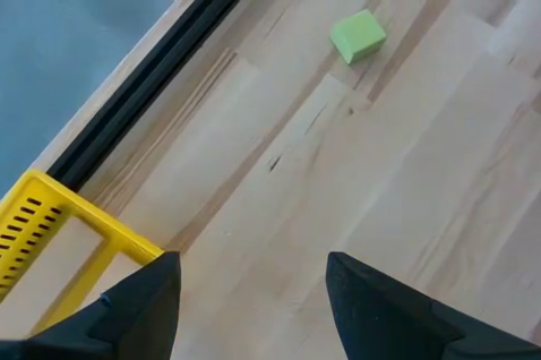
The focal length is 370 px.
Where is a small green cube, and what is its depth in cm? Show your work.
Location: (358, 35)
Edges: (338, 47), (379, 25)
Size in the image = √((379 - 338)² + (47 - 25)²) = 47 px
Real size ≈ 3.4 cm
Distance = focal length × real size / size in the image = 370 × 3.4 / 47 = 26.8 cm
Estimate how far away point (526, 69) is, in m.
0.287
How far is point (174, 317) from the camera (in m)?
0.097
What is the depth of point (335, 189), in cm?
27.7
